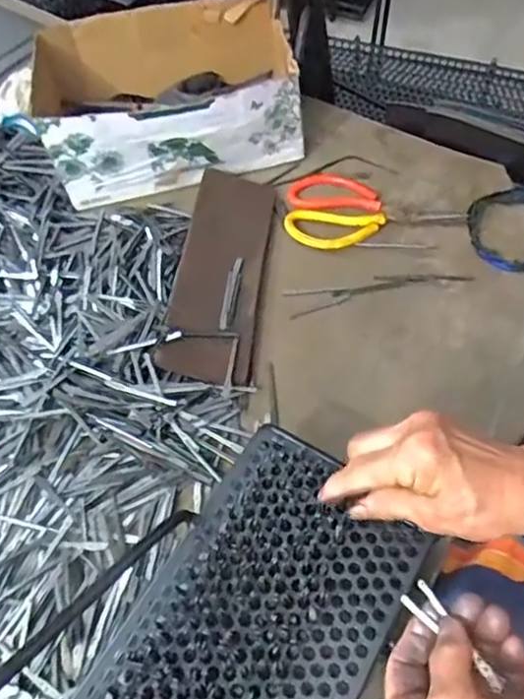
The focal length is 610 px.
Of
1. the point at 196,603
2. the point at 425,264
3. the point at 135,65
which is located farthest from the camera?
the point at 135,65

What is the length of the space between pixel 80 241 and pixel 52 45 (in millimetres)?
256

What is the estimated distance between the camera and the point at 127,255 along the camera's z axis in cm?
63.0

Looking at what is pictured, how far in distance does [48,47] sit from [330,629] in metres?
0.69

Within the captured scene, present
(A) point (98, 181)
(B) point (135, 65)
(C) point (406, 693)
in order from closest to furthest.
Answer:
(C) point (406, 693) < (A) point (98, 181) < (B) point (135, 65)

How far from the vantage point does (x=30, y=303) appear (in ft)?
1.99

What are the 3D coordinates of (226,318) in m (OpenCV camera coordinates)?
(-0.034, -0.030, 0.580)

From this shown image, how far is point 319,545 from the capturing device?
0.40m

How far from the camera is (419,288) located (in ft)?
1.98

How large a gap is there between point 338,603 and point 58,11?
1.04 meters

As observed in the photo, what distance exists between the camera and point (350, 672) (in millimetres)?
361

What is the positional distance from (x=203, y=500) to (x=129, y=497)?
6.1 cm

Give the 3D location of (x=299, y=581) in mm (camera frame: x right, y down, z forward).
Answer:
(24, 150, 392)

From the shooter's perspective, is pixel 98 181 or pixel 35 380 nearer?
pixel 35 380

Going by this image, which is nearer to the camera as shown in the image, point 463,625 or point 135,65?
point 463,625

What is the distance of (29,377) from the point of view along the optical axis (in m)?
0.56

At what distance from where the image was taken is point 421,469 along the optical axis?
0.34m

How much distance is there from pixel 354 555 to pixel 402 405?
18.3 cm

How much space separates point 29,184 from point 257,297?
32.5cm

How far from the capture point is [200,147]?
672 mm

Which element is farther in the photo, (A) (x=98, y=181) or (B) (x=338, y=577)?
(A) (x=98, y=181)

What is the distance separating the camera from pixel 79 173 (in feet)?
2.19

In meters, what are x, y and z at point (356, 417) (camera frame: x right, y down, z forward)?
(0.084, 0.061, 0.537)
